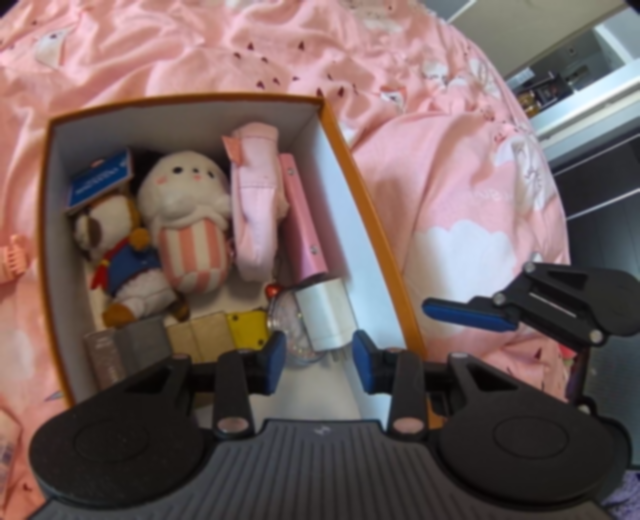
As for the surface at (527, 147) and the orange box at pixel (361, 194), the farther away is the surface at (527, 147).
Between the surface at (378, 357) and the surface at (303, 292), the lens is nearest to the surface at (378, 357).
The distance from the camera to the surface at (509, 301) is 140mm.
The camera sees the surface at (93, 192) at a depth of 158mm.
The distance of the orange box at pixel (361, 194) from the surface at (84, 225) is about 202mm.
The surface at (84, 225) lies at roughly 157mm from the camera.
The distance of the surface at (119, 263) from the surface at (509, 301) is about 245mm.
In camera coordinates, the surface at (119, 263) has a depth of 171mm.
